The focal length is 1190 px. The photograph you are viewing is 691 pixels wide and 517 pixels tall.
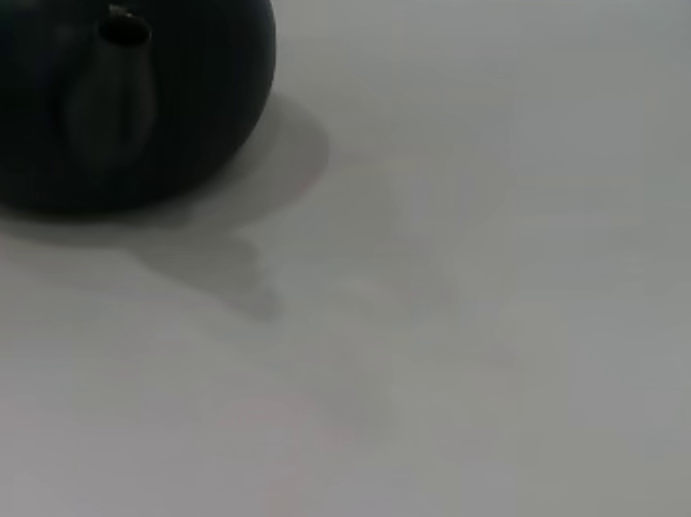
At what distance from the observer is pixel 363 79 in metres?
0.498

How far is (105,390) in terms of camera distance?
0.324m

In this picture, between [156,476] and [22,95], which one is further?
[22,95]

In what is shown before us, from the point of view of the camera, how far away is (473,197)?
41.5cm

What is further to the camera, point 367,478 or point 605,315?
point 605,315

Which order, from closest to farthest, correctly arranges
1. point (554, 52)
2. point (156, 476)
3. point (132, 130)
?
point (156, 476)
point (132, 130)
point (554, 52)

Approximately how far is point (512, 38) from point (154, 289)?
9.49 inches

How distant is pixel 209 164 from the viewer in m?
0.397

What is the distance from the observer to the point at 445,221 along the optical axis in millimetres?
402

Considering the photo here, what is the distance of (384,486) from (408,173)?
0.529ft

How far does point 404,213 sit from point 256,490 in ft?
0.462

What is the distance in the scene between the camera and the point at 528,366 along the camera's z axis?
336 mm

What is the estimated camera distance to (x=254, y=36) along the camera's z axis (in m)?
0.391

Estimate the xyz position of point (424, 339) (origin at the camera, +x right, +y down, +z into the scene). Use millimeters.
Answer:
(23, 23, 346)

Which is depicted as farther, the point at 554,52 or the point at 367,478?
the point at 554,52

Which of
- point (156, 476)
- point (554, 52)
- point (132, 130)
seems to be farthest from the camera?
point (554, 52)

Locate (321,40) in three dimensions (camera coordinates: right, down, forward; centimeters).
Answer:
(-1.1, -9.8, 53.5)

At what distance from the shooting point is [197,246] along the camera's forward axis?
1.271ft

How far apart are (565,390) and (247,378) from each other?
0.087m

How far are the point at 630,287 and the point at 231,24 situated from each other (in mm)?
149

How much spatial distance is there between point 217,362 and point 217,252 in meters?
0.059

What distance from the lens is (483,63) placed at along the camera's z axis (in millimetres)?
512

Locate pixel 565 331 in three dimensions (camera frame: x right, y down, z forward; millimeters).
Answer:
(64, 21, 350)
